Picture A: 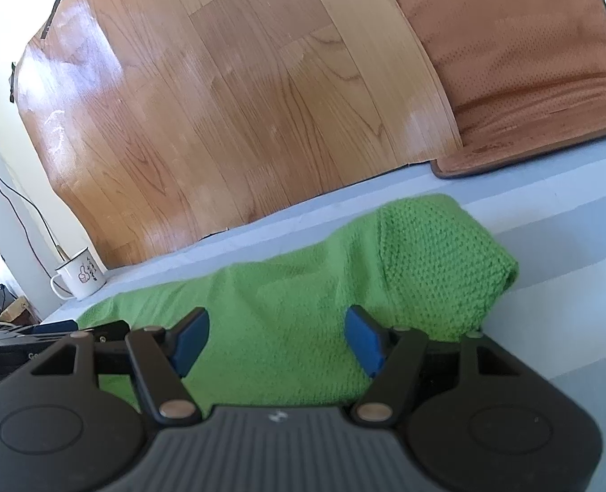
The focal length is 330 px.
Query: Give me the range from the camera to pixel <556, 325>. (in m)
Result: 0.123
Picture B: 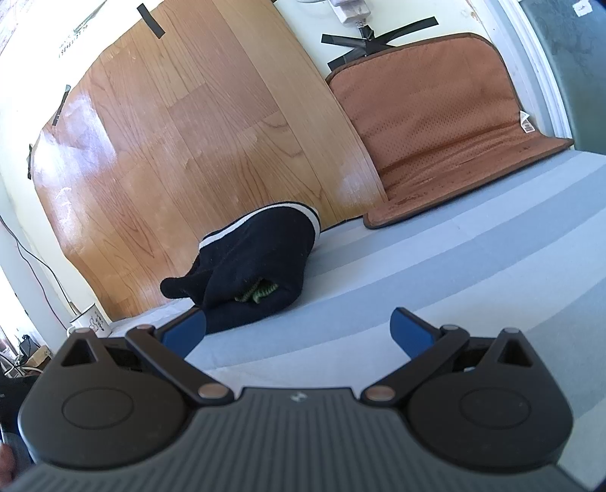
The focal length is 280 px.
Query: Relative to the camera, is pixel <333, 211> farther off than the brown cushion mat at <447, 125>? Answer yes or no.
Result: Yes.
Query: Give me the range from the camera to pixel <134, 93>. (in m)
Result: 0.377
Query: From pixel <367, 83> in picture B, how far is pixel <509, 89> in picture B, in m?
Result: 0.215
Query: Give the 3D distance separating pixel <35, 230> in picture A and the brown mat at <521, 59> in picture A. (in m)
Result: 1.023
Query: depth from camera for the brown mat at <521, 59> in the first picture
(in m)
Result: 0.255
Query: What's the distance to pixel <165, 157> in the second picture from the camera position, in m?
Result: 0.414
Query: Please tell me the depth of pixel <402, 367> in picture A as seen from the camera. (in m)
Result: 0.074
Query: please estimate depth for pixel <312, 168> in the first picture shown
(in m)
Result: 0.410
